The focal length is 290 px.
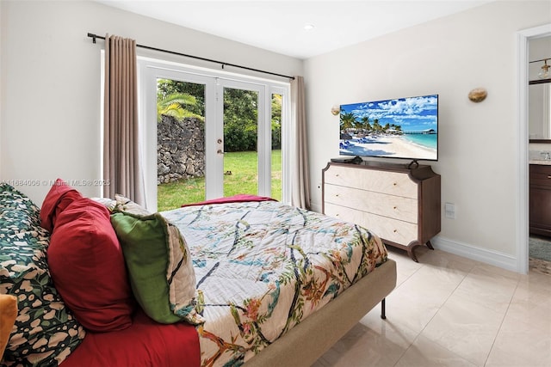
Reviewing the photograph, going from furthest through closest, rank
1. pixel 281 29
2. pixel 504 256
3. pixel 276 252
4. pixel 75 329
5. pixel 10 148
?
1. pixel 281 29
2. pixel 504 256
3. pixel 10 148
4. pixel 276 252
5. pixel 75 329

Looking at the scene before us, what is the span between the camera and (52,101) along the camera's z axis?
2.52m

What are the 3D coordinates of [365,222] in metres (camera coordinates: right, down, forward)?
(1.03, 0.45, 3.30)

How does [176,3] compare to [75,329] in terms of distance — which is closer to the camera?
[75,329]

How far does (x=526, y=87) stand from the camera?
254 centimetres

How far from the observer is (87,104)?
271 cm

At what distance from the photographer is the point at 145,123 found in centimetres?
315

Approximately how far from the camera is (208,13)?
2.93m

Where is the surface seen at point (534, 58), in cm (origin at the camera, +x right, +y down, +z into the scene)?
(326, -158, 362)

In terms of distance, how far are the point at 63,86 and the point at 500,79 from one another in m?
4.00

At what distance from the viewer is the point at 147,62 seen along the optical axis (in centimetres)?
310

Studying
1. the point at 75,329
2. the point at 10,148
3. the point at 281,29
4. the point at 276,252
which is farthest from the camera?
the point at 281,29

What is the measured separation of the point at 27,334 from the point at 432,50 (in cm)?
382

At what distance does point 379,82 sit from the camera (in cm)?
360

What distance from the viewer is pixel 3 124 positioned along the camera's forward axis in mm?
2301

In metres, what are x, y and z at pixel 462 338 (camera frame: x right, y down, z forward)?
(1.17, 0.97, 1.80)

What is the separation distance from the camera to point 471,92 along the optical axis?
2.84 m

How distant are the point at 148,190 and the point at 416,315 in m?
2.85

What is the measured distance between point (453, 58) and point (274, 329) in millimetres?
3188

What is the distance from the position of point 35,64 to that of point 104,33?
67cm

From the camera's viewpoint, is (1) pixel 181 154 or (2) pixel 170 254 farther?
(1) pixel 181 154

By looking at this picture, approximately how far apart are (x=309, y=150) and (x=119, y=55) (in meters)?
2.83

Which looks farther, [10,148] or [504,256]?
[504,256]
